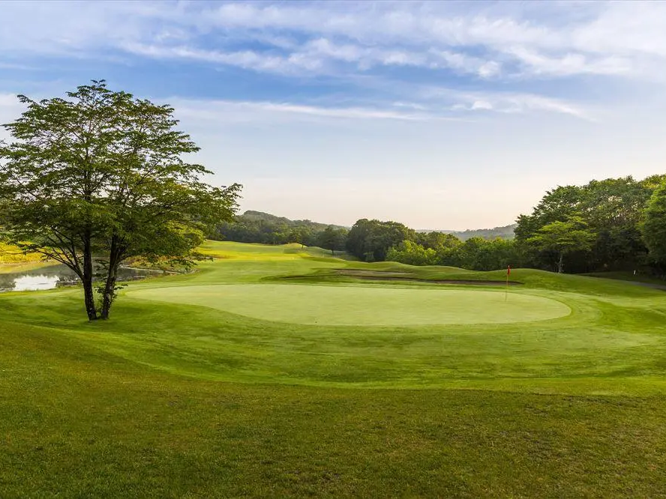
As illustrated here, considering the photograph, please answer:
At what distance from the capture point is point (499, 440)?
7233 millimetres

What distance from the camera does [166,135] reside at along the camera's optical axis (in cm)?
2113

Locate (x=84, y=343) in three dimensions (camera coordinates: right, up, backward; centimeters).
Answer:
(-775, -294, -1287)

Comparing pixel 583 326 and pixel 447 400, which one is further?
pixel 583 326

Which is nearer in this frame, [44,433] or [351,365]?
[44,433]

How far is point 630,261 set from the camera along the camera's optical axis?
59.2 meters

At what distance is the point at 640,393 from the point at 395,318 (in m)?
11.9

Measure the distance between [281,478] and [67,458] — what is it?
10.2 ft

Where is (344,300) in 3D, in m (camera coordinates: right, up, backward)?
(0.71, -3.18, -25.60)

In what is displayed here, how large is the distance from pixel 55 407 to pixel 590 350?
1660cm

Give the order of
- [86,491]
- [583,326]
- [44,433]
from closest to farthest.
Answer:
[86,491] → [44,433] → [583,326]

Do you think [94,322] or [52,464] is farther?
[94,322]

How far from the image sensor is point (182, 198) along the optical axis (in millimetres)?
21885

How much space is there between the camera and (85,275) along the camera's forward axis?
21522 mm

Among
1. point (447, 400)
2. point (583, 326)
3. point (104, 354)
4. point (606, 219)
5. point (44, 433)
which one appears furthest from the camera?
point (606, 219)

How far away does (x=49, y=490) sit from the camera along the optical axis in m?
5.29

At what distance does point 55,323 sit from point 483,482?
20.2m

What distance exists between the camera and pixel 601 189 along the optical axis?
6861 cm

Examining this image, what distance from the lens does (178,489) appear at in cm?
550

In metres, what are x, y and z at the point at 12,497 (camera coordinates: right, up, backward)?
(-3.95, -3.07, -5.08)

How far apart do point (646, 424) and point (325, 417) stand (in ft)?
20.4

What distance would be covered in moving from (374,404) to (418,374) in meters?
4.04

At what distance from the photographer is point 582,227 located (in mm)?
62284
